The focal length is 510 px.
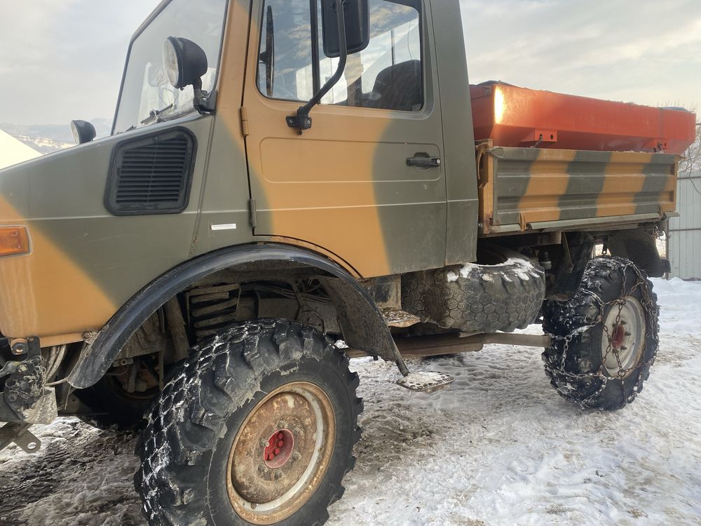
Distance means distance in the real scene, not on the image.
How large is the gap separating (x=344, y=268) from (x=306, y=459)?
946 millimetres

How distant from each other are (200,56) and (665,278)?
1000cm

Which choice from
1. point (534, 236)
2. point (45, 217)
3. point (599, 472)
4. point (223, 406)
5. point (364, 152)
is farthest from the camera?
point (534, 236)

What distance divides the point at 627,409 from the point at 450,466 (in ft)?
5.97

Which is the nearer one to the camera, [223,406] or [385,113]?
[223,406]

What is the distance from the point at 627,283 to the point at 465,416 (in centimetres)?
168

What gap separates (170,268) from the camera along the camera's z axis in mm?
2018

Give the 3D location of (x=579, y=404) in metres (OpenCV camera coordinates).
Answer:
(1.78, 1.10, 3.95)

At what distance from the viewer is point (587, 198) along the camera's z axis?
3562 mm

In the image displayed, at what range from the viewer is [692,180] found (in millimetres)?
9898

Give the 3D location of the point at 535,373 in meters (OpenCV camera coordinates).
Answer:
(1.80, 1.07, 4.93)

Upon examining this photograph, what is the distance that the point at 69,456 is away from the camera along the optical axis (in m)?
3.40

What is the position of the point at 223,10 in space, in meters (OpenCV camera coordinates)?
(-0.55, -1.09, 2.20)

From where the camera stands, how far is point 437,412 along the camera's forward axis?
4020mm

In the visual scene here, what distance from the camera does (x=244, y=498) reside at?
227 centimetres

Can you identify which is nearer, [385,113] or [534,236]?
[385,113]

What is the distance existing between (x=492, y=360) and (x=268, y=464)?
11.6 ft

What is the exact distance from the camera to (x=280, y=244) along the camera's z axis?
2.29 meters

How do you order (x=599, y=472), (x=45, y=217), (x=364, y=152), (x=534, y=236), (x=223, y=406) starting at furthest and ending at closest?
(x=534, y=236) → (x=599, y=472) → (x=364, y=152) → (x=223, y=406) → (x=45, y=217)

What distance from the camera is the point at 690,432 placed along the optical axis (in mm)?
3553

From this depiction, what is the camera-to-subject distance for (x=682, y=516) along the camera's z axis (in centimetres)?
263

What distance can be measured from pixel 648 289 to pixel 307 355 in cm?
334

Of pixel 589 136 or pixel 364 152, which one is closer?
pixel 364 152
